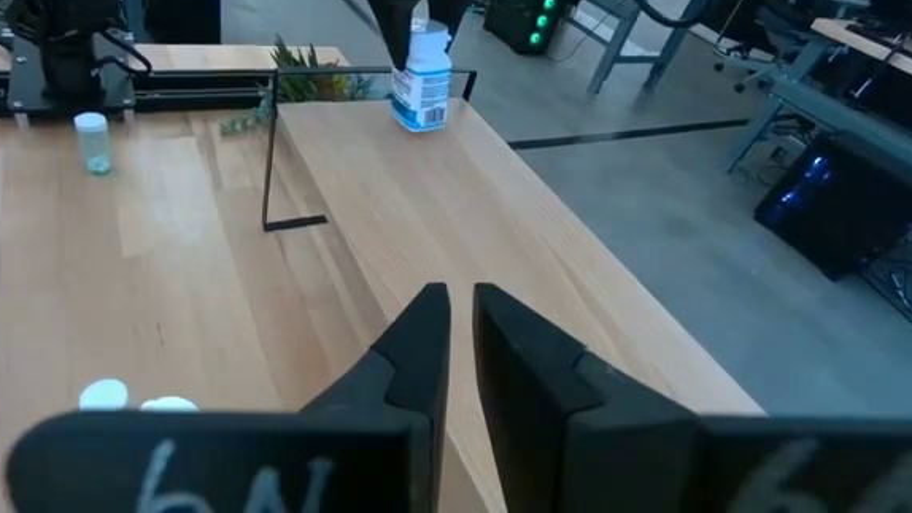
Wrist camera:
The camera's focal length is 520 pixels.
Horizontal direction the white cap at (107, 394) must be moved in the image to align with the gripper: right.
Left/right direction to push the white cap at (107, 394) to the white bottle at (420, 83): right.
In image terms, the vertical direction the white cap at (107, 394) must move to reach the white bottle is up.
